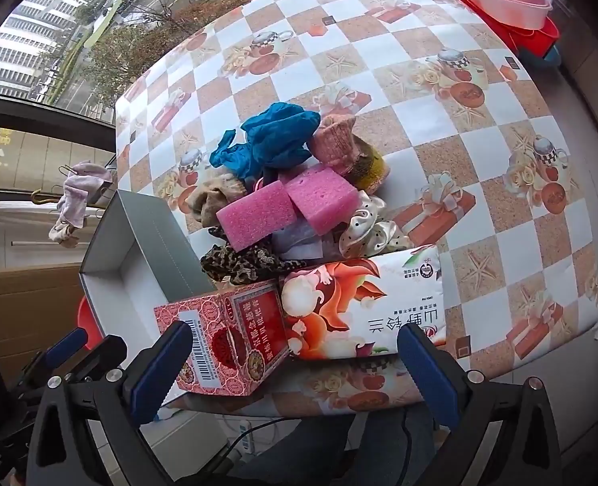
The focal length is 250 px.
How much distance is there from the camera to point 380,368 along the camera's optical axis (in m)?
0.26

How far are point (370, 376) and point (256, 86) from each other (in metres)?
0.43

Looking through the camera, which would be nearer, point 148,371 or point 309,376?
point 148,371

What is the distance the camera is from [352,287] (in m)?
0.21

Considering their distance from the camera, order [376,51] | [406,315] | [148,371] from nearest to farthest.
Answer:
1. [148,371]
2. [406,315]
3. [376,51]

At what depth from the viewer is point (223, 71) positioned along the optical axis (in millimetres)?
337

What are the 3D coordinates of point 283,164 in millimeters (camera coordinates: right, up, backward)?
(-15, 81, -245)

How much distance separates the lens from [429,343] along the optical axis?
84 mm

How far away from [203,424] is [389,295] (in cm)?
126.1

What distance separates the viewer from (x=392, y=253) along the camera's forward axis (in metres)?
0.21

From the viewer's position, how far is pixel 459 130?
0.761 ft

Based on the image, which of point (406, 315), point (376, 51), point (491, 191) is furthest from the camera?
point (376, 51)

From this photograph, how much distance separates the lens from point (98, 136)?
0.74 m

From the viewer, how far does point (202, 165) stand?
0.34 metres

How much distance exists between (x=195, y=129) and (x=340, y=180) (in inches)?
11.26

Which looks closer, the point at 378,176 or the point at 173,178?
the point at 378,176

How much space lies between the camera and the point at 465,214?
23.4cm

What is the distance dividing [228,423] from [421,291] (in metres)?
1.27

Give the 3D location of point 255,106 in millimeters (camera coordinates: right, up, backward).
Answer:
(-62, 199, -317)

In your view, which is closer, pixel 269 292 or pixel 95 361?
pixel 95 361

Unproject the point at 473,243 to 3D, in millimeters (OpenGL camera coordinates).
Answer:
(199, 1, -230)

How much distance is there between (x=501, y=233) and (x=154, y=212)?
0.47 m

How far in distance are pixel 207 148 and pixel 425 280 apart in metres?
0.34
